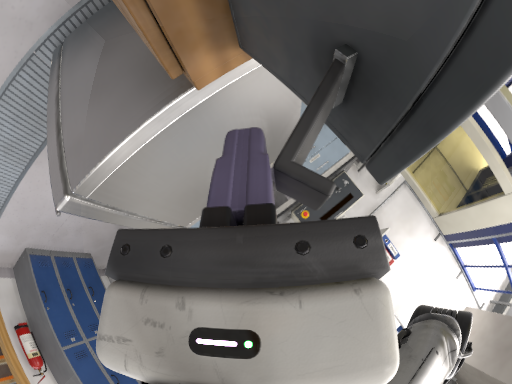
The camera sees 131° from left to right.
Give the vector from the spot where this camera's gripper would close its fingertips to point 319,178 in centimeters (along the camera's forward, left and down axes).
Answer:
(-3.7, -3.1, 1.7)

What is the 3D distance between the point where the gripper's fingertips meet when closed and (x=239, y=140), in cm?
2.2

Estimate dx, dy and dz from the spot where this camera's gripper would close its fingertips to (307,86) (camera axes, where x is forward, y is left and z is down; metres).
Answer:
(0.047, -0.049, -0.070)

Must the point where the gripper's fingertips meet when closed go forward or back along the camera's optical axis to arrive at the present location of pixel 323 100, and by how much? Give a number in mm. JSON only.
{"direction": "back", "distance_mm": 27}

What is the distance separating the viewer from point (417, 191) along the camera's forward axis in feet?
4.95

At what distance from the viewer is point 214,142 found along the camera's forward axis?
47.3cm

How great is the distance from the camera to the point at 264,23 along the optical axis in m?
0.15

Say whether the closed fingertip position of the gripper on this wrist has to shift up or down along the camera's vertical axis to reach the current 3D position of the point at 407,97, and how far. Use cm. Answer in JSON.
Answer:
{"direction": "up", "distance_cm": 2.8}

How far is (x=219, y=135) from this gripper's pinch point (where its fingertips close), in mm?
356

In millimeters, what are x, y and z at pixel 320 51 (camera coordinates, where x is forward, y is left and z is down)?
(129, -44, -97)

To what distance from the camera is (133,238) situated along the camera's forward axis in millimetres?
72

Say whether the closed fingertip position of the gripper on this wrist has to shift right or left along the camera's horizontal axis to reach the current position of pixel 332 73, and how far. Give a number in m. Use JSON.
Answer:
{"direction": "right", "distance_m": 0.046}

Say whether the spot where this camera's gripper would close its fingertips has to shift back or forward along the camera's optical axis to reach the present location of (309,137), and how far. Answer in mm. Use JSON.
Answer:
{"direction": "back", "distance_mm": 26}

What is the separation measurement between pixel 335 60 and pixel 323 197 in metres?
0.08

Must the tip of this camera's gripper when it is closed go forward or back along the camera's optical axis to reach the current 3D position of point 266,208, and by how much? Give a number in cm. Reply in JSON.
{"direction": "back", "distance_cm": 5.0}

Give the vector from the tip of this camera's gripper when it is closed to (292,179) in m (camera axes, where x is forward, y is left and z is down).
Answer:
(-0.033, -0.020, 0.017)

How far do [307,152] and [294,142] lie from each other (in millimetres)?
31

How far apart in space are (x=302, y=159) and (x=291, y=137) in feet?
0.08

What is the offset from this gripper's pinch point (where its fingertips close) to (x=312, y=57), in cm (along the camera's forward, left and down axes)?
(1.2, -4.6, -7.7)

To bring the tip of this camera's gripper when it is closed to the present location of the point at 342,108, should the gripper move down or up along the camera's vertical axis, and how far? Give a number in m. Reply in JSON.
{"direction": "up", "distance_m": 0.042}
